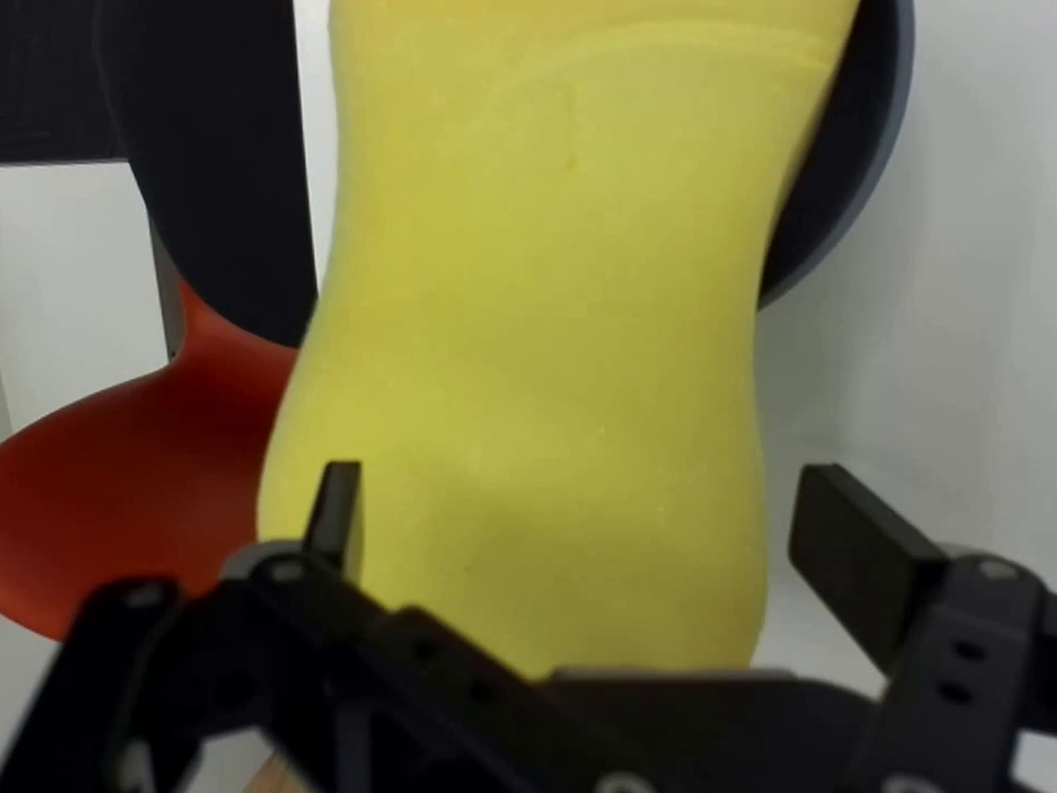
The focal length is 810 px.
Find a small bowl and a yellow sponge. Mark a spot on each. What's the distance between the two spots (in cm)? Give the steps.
Small bowl: at (856, 133), depth ~ 20.2 cm
Yellow sponge: at (573, 130), depth ~ 17.9 cm
Difference across the image ~ 7.5 cm
Depth difference = 20.2 - 17.9 = 2.3 cm
Distance = sqrt(difference across the image**2 + depth difference**2) = sqrt(7.5**2 + 2.3**2) = 7.8 cm
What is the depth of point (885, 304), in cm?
28.8
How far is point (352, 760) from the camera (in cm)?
9.9
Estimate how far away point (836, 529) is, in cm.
14.4
